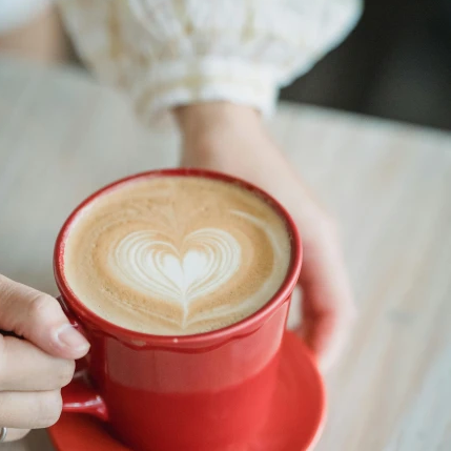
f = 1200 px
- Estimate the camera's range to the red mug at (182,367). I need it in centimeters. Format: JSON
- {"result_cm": 47.9}
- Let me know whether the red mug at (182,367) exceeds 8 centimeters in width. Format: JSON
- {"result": true}
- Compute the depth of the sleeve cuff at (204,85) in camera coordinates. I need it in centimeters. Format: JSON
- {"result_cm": 64.0}
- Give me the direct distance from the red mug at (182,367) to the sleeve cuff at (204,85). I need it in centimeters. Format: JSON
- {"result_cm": 20.8}
